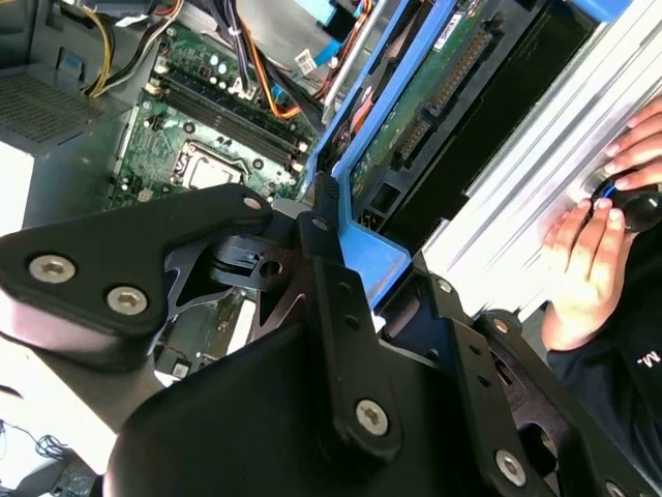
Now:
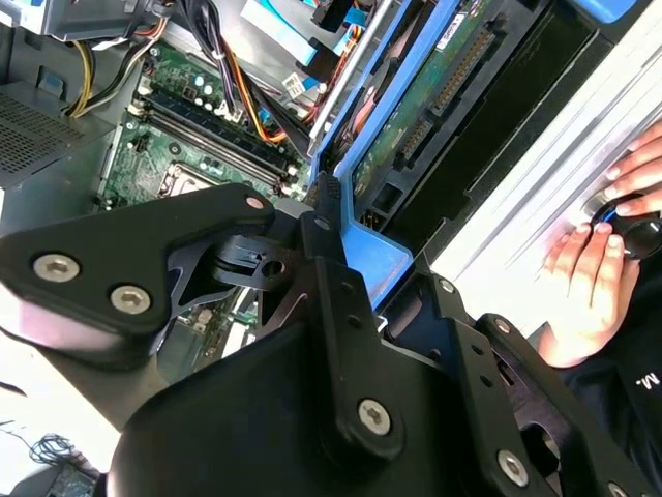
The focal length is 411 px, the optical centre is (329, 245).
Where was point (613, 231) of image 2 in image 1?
[613, 205]
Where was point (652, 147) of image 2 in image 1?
[650, 123]
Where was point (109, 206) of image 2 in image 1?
[125, 184]
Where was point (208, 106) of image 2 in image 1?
[222, 84]
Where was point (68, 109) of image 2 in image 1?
[87, 88]
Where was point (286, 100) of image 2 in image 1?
[297, 77]
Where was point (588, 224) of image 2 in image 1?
[588, 199]
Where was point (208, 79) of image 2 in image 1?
[222, 58]
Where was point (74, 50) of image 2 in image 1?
[95, 30]
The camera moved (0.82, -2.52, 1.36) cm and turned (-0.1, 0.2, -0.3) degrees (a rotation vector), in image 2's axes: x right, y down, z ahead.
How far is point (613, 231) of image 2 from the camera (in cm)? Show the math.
Same point in image 1: (613, 205)
Lens distortion: small
With the camera's turn undone = (613, 205) rotated by (0.1, -0.2, 0.3) degrees = (611, 206)
Shift in y = 206 - 231 = -25 px
Pixels from centre = 206 - 245 = -39 px
Depth = (focal length * move down - pixels from centre * move ahead) / shift = (411 * (-2.52) - (-39) * 1.36) / (-25) = (-1035.72 - (-53.04)) / (-25) = -982.68 / (-25) = 39.3 cm
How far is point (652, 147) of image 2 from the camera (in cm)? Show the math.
Same point in image 1: (650, 123)
Lens distortion: small
With the camera's turn undone = (650, 123) rotated by (0.1, -0.2, 0.3) degrees = (648, 124)
Shift in y = 124 - 147 = -23 px
Pixels from centre = 124 - 245 = -121 px
Depth = (focal length * move down - pixels from centre * move ahead) / shift = (411 * (-2.52) - (-121) * 1.36) / (-23) = (-1035.72 - (-164.56)) / (-23) = -871.16 / (-23) = 37.9 cm
